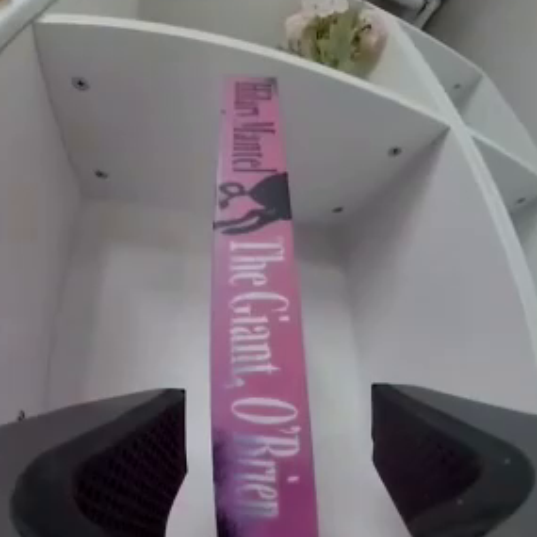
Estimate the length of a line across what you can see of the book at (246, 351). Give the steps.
True span ≈ 2.7 cm
Opposite edges: (211, 354), (305, 347)
Apparent span = √((305 − 211)² + (354 − 347)²) = 94 px
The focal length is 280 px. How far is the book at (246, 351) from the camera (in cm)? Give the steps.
Distance from the camera = focal length × true span ÷ apparent span = 280 × 2.7 ÷ 94 = 8.0 cm
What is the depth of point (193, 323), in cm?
33.8
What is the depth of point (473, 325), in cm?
22.6
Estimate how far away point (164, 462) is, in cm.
6.6
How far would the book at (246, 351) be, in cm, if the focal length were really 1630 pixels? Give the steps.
Distance from the camera = focal length × true span ÷ apparent span = 1630 × 2.7 ÷ 94 = 46.8 cm
